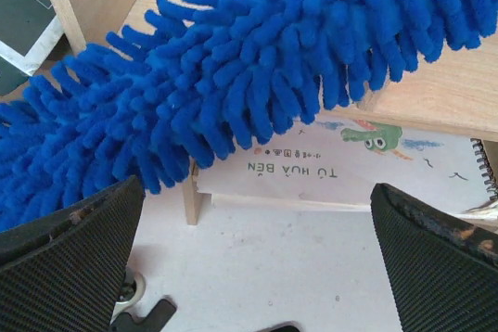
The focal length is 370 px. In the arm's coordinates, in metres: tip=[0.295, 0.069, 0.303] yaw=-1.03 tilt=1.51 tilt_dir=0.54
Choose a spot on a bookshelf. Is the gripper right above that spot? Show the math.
Bookshelf: at (493, 93)
Going straight down, the gripper lands at: (231, 326)
Error right in the image ≈ 0.178 m
Error up in the image ≈ 0.118 m
Image right, in the arm's axes = (cos(yaw), sin(yaw)) = (cos(-1.03), sin(-1.03)) = (0.515, -0.857)
Image up, in the arm's axes = (-sin(yaw), cos(yaw)) = (0.857, 0.515)
Move = error right * image right + error up * image up = 0.178 * (0.515, -0.857) + 0.118 * (0.857, 0.515) = (0.193, -0.092) m
Goal = tip + move = (0.295, 0.069) + (0.193, -0.092) = (0.488, -0.023) m
Length of the move = sqrt(0.193^2 + (-0.092)^2) = 0.214 m
Lined up (within 0.02 m)? 0.214 >= 0.02, so no
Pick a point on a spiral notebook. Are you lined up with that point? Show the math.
Spiral notebook: at (326, 165)
Going straight down, the gripper lands at: (231, 326)
Error right in the image ≈ 0.080 m
Error up in the image ≈ 0.119 m
Image right, in the arm's axes = (cos(yaw), sin(yaw)) = (cos(-1.03), sin(-1.03)) = (0.515, -0.857)
Image up, in the arm's axes = (-sin(yaw), cos(yaw)) = (0.857, 0.515)
Move = error right * image right + error up * image up = 0.080 * (0.515, -0.857) + 0.119 * (0.857, 0.515) = (0.143, -0.007) m
Goal = tip + move = (0.295, 0.069) + (0.143, -0.007) = (0.438, 0.062) m
Length of the move = sqrt(0.143^2 + (-0.007)^2) = 0.143 m
Lined up (within 0.02 m)? 0.143 >= 0.02, so no
